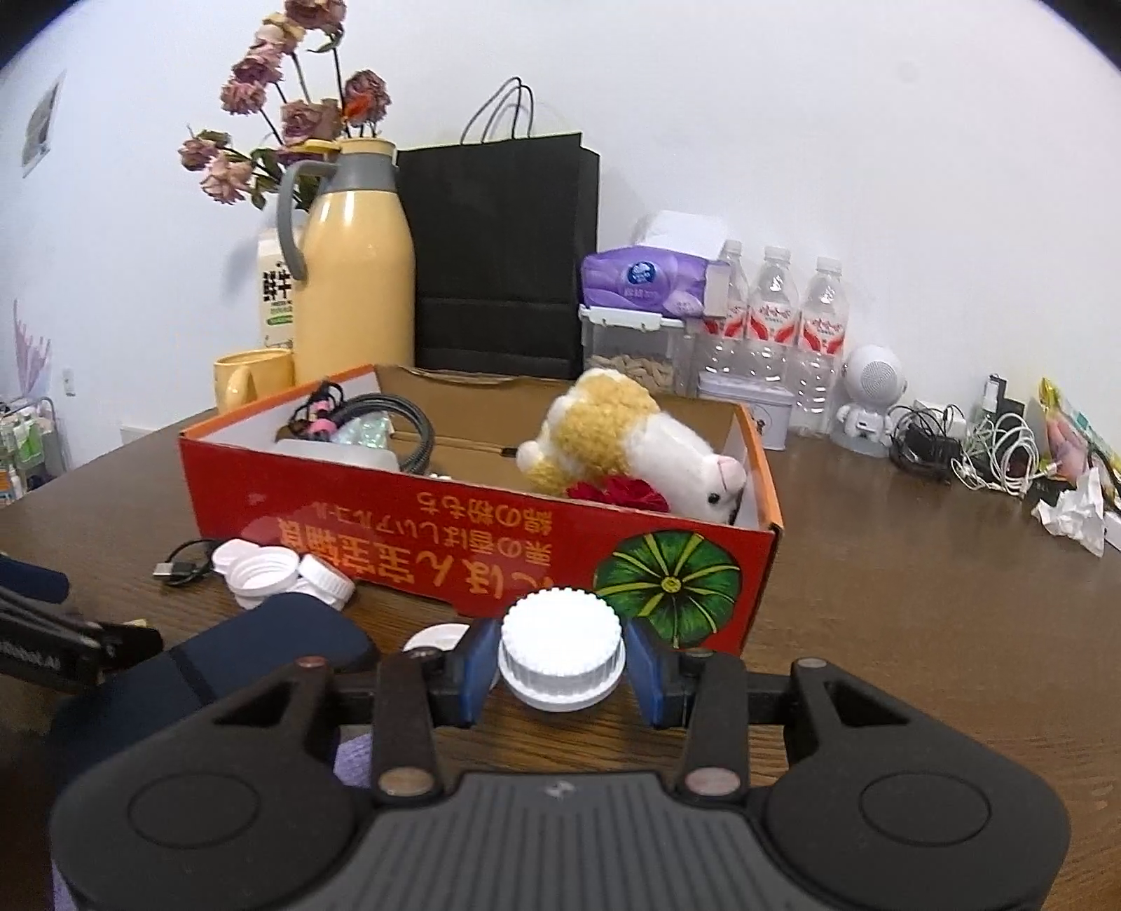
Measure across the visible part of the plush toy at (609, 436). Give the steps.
Physical span ≈ 10.7 cm
Opposite edges: (541, 425), (731, 457)
Span in the image = √((731 - 541)² + (457 - 425)²) = 193 px
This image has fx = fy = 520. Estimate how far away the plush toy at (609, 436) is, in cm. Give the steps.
Depth = focal length · physical span / span in the image = 520 · 10.7 / 193 = 28.8 cm
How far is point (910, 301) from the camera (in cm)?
52.4
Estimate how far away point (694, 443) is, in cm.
27.8
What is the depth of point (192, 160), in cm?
48.2
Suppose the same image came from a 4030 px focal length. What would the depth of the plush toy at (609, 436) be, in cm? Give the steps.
Depth = focal length · physical span / span in the image = 4030 · 10.7 / 193 = 223.4 cm
